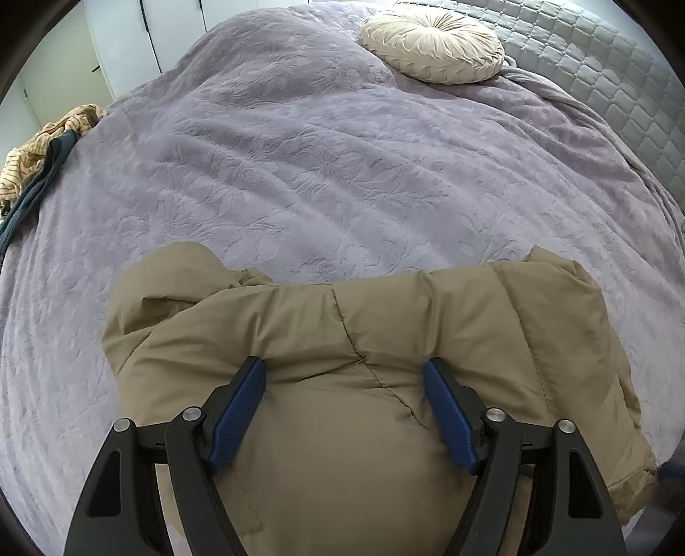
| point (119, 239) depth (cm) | 25.0 |
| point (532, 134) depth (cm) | 35.5 |
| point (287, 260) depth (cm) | 23.2 |
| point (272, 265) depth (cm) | 23.0 |
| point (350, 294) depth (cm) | 12.4 |
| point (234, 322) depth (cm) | 11.7 |
